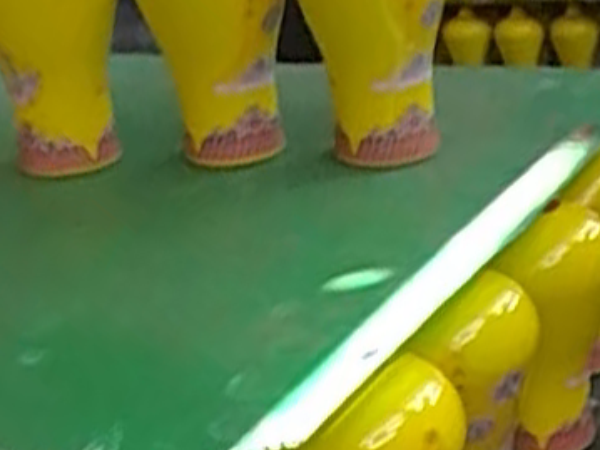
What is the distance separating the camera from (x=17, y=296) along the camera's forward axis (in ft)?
2.041

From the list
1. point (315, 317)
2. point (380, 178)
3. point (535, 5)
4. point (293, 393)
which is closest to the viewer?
point (293, 393)

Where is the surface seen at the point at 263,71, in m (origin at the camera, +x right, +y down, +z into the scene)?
(-0.023, -0.095, 0.742)

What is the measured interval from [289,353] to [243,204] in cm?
20.1

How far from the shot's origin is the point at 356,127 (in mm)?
724

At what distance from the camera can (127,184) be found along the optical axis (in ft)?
2.537

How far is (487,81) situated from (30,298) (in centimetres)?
38.2

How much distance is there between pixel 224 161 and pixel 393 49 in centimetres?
14.2

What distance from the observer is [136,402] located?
49.8 cm

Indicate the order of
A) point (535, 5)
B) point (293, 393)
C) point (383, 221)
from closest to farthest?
point (293, 393), point (383, 221), point (535, 5)

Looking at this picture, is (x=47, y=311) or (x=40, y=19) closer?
(x=47, y=311)

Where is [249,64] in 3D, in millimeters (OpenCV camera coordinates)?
(-31, -99, 741)

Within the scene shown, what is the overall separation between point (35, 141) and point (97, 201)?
79 millimetres

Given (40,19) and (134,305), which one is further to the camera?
(40,19)

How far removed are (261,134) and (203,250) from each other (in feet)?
0.446

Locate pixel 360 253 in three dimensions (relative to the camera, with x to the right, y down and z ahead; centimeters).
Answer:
(3.1, 1.5, 61.6)

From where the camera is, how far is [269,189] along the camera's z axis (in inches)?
28.75

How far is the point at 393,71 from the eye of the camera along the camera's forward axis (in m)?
0.706

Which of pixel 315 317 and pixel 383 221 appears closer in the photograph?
pixel 315 317

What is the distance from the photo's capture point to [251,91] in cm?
74.9

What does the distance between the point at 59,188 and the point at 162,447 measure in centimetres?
33.2

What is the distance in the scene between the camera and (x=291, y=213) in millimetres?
691

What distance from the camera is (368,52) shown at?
704mm
